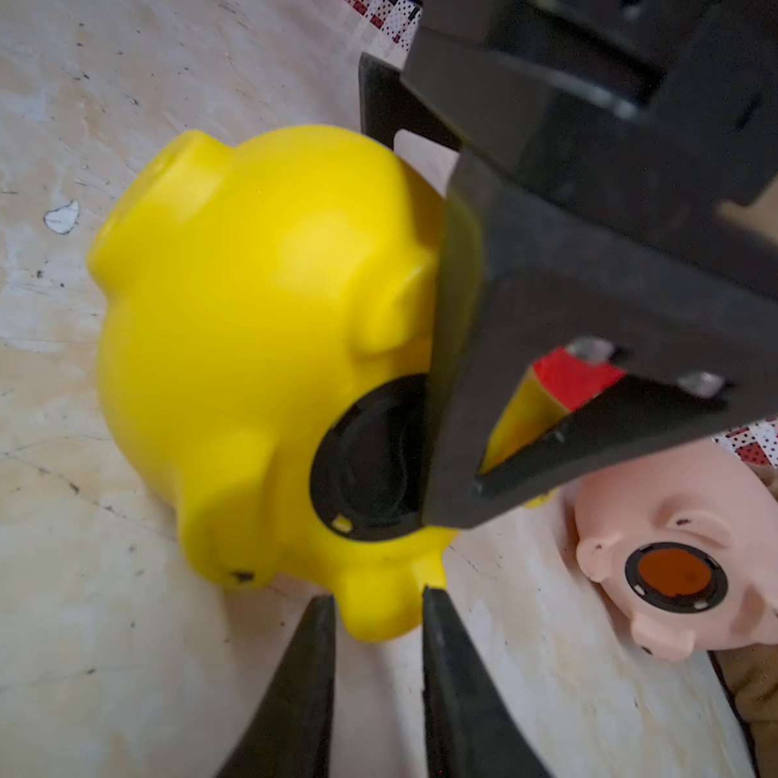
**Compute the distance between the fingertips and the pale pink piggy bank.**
~8.0 inches

